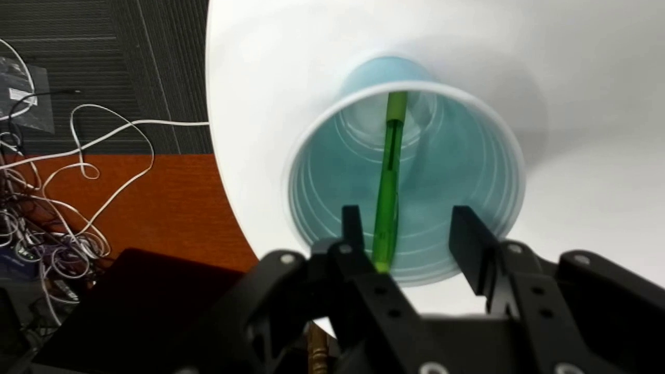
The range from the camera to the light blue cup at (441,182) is 0.209m.
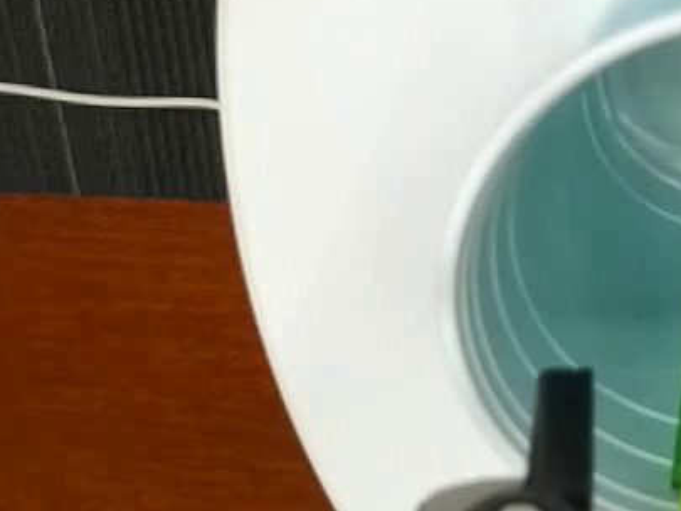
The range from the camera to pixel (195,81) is 1.054m.
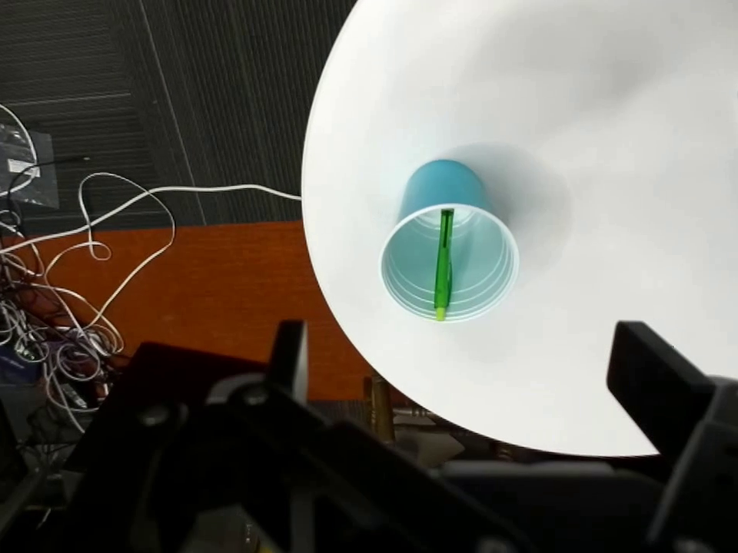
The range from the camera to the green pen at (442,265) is 0.422m.
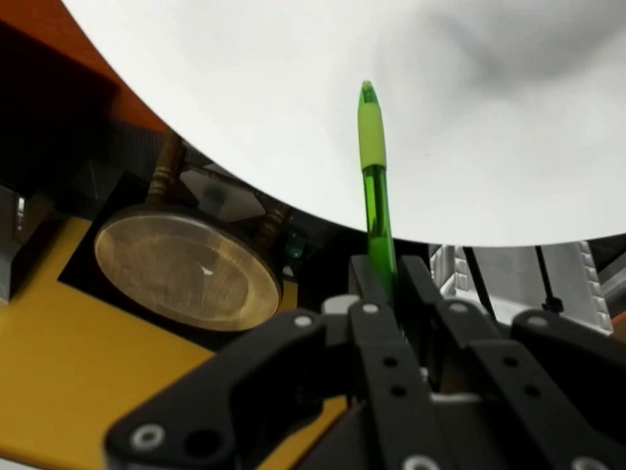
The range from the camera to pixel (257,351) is 0.107m.
